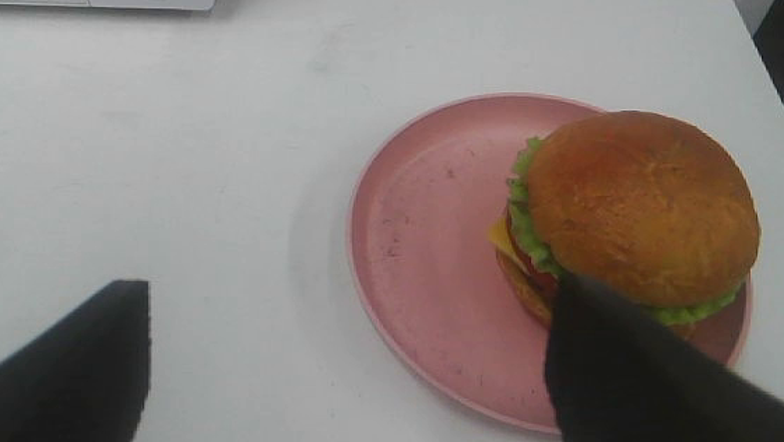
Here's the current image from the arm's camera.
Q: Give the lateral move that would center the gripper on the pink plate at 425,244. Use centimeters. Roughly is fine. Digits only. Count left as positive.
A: -5
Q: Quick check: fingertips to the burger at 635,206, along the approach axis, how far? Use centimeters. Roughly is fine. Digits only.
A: 17
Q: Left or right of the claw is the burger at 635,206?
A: right
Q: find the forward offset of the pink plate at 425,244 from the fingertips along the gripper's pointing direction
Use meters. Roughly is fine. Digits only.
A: 0.26
